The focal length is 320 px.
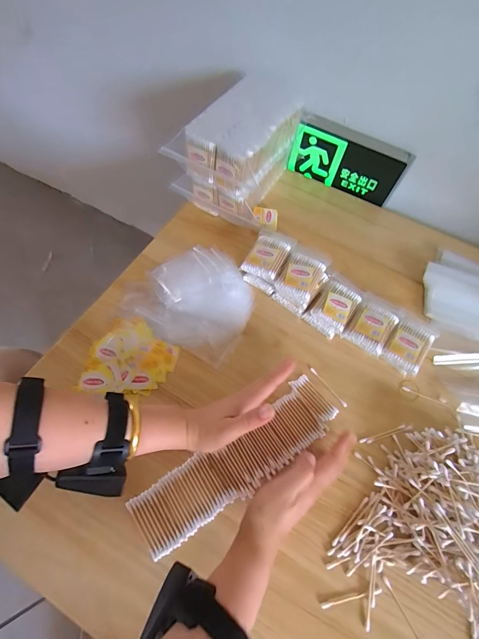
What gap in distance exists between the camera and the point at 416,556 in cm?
36.9

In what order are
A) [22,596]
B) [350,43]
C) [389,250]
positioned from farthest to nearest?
1. [22,596]
2. [389,250]
3. [350,43]

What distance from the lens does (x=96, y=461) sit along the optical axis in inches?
12.71

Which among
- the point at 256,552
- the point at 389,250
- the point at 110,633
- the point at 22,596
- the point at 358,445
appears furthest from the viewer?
the point at 22,596

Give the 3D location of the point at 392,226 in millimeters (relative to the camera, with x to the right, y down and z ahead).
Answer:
(296, -180, 613)

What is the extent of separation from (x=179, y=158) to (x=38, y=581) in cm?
59.2

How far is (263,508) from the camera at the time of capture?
315mm

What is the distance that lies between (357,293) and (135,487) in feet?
1.377

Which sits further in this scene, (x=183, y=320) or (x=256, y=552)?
(x=183, y=320)

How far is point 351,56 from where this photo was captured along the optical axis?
0.509 meters

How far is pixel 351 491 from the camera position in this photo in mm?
407

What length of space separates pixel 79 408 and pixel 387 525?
1.252ft

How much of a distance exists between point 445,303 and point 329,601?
1.453ft

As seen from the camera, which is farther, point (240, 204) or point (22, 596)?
point (22, 596)

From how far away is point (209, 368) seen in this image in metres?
0.472

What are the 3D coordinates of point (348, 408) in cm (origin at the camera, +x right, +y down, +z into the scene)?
(15.6, 12.8, 45.4)

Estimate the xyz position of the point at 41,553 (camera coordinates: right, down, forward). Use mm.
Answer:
(-227, 268, 364)

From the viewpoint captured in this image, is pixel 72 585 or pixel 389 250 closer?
pixel 72 585

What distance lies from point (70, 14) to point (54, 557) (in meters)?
1.130

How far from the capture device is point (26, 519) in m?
0.377

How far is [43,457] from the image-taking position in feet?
0.970

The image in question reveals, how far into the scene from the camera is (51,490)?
395mm

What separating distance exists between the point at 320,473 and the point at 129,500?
0.234m
